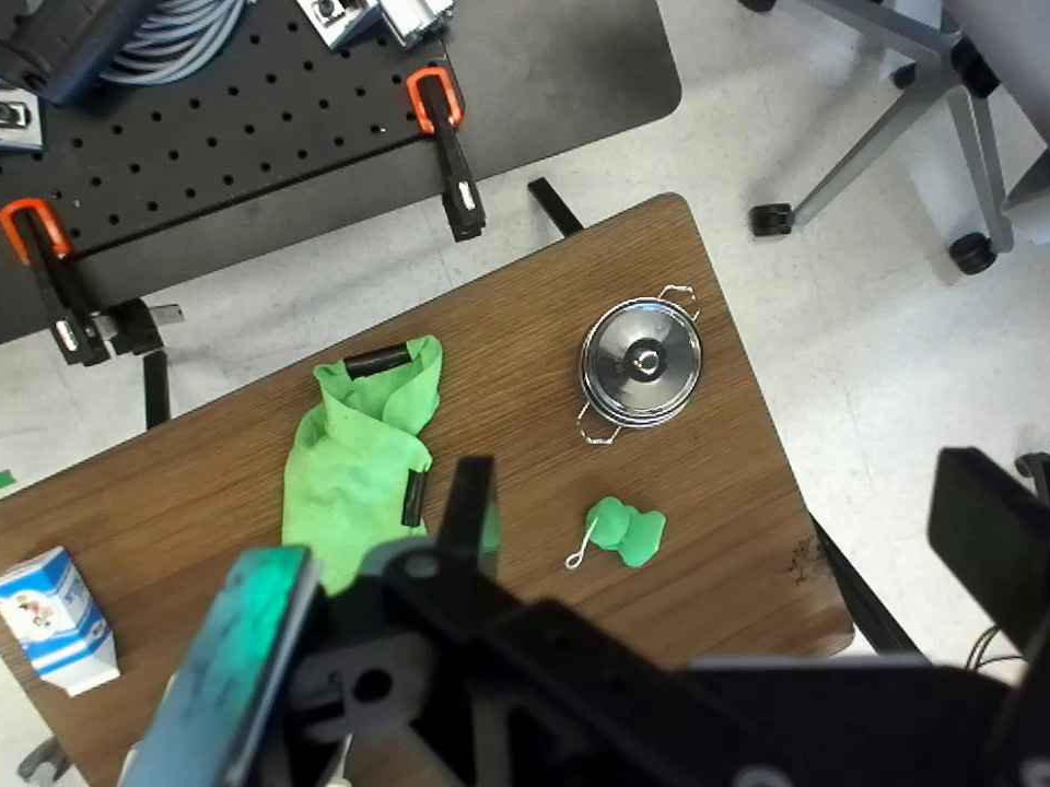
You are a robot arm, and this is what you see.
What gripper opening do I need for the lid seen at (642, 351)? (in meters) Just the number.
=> 0.103
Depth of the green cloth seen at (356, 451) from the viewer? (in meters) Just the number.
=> 0.585
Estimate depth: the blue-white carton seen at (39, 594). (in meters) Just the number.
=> 0.573
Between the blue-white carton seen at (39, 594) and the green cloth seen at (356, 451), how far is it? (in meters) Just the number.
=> 0.244
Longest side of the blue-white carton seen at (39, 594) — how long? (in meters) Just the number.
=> 0.110
